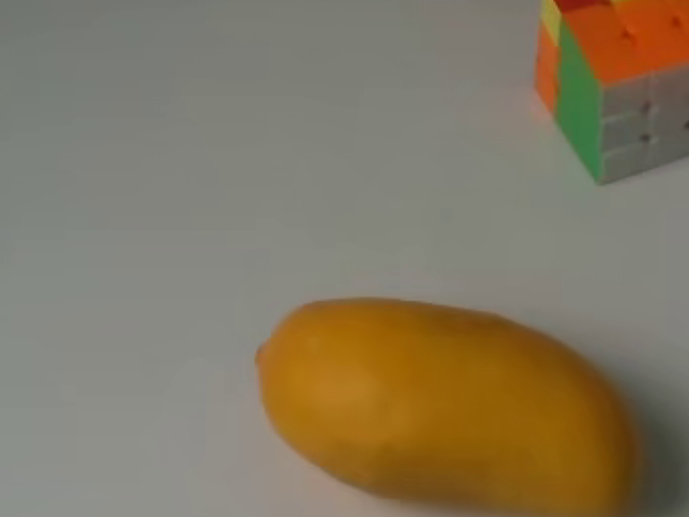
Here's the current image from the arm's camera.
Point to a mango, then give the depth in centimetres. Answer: (x=447, y=404), 37.1 cm
